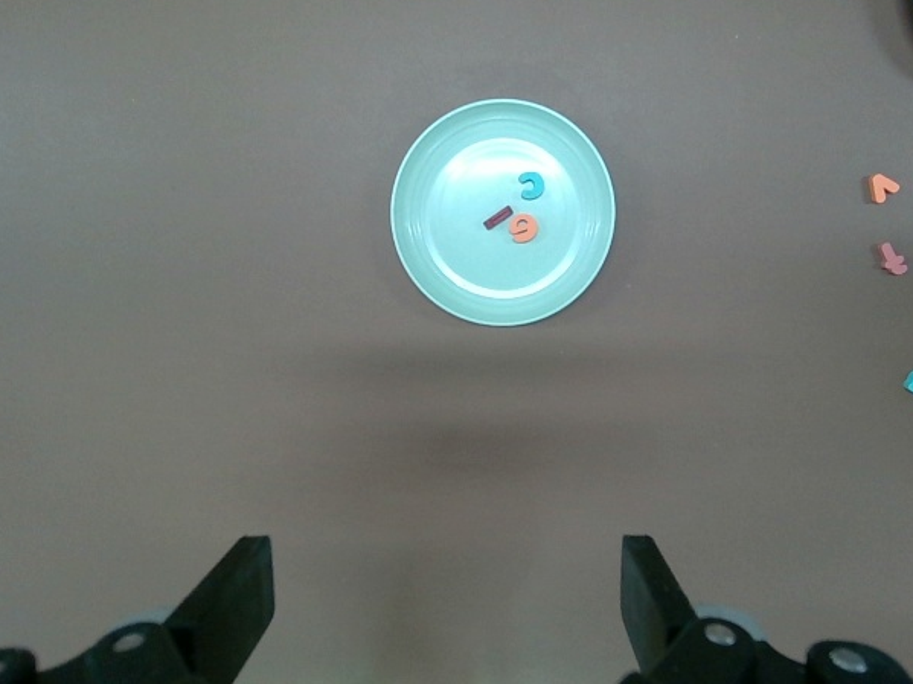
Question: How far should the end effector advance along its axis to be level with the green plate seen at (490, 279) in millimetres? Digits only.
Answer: 391

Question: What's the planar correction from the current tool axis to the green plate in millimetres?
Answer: right by 13; up by 70

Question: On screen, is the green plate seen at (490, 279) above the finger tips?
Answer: yes

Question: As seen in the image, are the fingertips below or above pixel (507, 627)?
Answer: above

